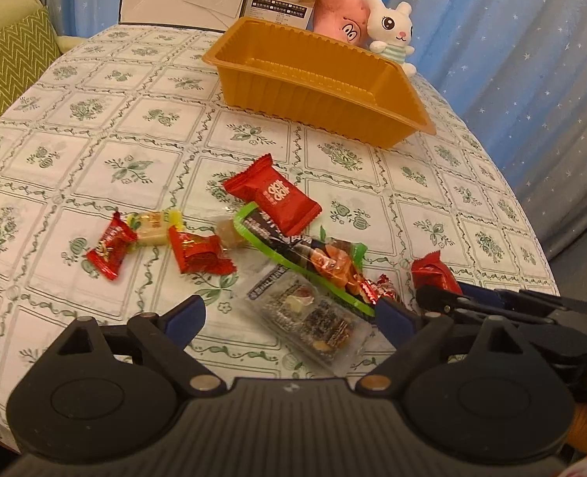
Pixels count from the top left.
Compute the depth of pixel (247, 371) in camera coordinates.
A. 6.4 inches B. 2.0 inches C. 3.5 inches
A
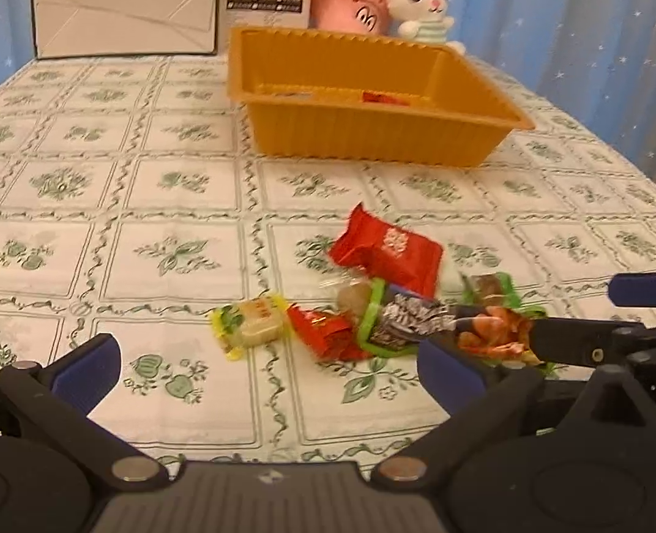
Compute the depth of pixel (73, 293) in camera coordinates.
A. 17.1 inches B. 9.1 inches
B
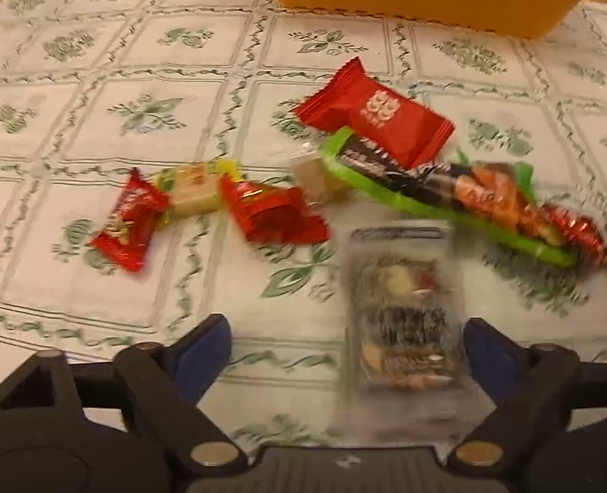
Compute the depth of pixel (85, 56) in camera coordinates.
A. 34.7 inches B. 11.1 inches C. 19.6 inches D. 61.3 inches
B
